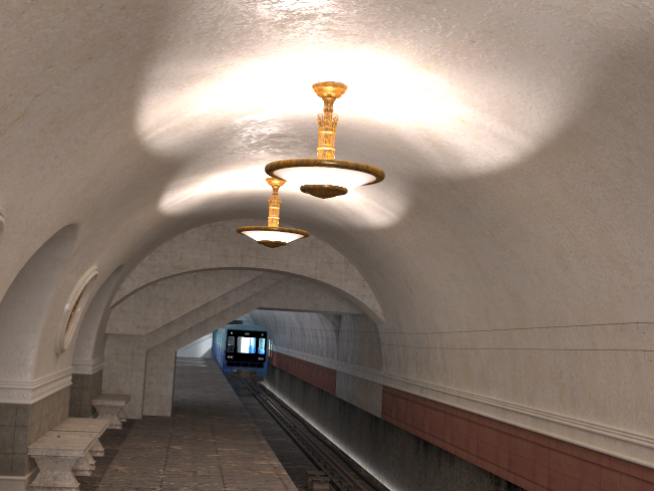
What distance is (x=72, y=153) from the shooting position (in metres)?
6.45

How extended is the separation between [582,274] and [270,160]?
14.0 feet

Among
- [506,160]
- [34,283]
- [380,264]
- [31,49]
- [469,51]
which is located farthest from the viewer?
[380,264]

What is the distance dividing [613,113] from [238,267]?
11667mm

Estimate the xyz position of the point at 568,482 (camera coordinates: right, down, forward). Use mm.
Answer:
(2448, 2403, 9043)

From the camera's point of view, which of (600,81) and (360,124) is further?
(360,124)

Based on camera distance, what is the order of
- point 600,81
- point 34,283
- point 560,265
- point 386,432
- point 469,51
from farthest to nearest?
point 386,432 > point 34,283 > point 560,265 > point 469,51 > point 600,81

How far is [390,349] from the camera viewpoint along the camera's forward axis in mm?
17167

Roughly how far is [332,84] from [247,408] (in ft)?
93.2

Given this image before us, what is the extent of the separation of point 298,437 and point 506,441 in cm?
1426

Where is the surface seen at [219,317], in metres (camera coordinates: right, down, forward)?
(-2.32, 1.55, 19.11)

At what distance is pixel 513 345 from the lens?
34.7 ft

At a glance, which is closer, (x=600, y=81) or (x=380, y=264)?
(x=600, y=81)

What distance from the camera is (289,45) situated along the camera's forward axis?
635cm

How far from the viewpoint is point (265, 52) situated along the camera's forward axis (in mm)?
6422

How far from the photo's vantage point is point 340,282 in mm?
17077

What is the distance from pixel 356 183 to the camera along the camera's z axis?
7330 mm

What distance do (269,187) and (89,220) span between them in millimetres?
4273

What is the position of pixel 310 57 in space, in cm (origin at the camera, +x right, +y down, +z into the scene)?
(-12, -141, 671)

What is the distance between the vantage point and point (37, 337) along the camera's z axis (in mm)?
9844

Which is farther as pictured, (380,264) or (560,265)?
(380,264)

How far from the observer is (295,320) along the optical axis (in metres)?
31.7

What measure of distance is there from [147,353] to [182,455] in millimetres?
5853
